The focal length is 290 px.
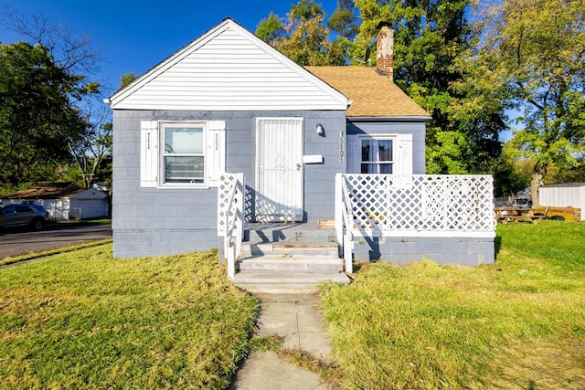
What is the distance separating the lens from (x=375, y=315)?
11.5 feet

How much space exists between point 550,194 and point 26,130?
31990 millimetres

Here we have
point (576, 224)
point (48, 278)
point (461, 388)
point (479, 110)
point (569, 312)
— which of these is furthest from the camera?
point (479, 110)

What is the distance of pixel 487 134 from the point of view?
1928 cm

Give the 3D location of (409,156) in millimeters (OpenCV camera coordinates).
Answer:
(3205, -1056, 8055)

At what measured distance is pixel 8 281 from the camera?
16.2 ft

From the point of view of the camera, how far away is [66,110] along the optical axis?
14.6m

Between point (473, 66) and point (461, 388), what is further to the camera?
point (473, 66)

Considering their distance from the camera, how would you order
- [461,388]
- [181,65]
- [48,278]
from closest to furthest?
[461,388], [48,278], [181,65]

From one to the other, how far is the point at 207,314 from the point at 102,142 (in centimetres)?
3599

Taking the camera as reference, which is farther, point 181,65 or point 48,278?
point 181,65

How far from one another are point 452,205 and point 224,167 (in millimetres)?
4909

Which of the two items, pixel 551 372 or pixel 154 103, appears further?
pixel 154 103

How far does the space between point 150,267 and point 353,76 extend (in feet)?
30.3

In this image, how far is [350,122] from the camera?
316 inches

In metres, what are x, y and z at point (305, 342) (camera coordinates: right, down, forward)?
(0.14, 1.55, 3.09)

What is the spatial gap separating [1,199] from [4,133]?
1178 cm

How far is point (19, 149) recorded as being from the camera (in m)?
19.1

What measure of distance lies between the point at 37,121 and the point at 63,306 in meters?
14.8

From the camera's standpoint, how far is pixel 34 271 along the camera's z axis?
5602mm

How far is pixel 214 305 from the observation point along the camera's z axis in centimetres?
382

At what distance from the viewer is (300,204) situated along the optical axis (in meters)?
6.71

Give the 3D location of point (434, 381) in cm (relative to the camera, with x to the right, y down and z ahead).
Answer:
(114, 150, 235)
